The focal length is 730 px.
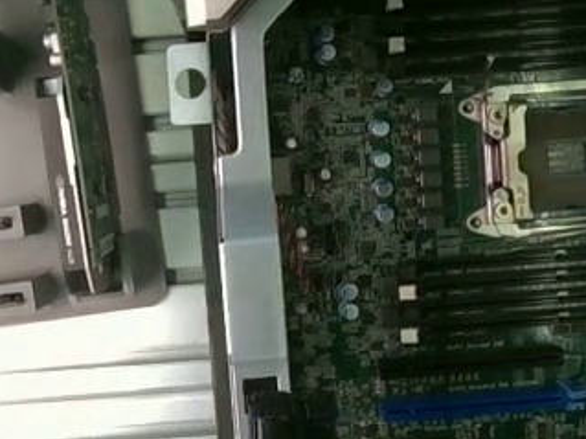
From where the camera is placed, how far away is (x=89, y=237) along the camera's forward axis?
28.8 cm

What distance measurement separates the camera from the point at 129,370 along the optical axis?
0.369 meters

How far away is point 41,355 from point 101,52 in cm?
15.7

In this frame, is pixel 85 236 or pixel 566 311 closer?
pixel 85 236

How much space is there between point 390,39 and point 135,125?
0.436 feet

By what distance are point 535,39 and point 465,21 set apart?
3.6 cm

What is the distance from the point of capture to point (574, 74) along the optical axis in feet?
1.169

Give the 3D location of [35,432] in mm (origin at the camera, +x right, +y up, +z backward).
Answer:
(-132, -110, -368)

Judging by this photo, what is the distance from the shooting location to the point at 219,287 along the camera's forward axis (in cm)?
35.5

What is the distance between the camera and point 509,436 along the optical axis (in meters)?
0.365

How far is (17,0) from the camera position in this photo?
35.0 cm

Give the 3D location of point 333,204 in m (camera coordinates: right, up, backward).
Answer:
(0.019, 0.007, -0.354)

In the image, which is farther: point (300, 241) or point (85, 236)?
point (300, 241)

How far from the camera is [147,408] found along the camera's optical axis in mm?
370

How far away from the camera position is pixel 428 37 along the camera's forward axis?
0.349 m

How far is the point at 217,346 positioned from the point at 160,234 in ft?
0.208

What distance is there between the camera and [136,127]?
1.190 feet

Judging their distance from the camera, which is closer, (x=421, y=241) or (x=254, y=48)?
(x=254, y=48)

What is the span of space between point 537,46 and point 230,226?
219 mm

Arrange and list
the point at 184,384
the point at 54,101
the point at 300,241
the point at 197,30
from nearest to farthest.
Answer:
the point at 197,30
the point at 54,101
the point at 300,241
the point at 184,384

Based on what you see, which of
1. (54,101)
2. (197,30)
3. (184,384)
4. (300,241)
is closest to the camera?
(197,30)

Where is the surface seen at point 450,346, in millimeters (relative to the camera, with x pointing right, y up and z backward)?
(77, -62, -361)

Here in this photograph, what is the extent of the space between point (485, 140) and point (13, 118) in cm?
23.2
